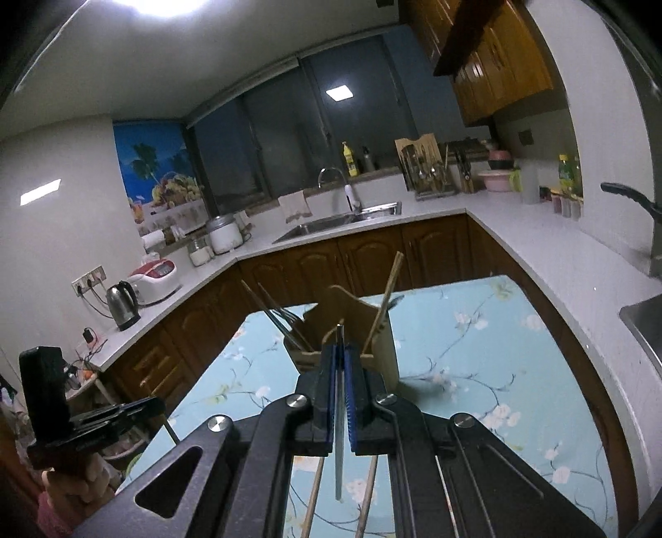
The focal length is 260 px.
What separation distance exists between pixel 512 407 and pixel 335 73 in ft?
7.37

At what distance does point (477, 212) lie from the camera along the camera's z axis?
98.0 cm

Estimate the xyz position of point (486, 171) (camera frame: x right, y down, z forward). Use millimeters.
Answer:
(920, -685, 1252)

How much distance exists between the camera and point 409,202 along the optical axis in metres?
1.54

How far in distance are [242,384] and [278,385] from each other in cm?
9.6

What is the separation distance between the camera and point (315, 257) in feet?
4.78

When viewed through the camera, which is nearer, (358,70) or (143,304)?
(143,304)

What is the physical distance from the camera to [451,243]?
1219 millimetres

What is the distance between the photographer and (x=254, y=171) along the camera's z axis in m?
2.04

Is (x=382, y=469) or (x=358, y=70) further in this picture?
(x=358, y=70)

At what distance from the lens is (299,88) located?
5.358ft

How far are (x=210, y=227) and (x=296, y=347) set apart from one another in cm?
179.2

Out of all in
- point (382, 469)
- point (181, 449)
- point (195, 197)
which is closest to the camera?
point (181, 449)

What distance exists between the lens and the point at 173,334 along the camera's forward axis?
1.07m

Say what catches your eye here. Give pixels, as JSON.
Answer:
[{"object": "thin metal utensil", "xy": [339, 435]}]

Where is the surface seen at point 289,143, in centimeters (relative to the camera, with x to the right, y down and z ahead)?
(-38.7, -116.3, 186.6)

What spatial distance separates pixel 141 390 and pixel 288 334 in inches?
39.17

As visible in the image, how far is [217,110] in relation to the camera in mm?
1826
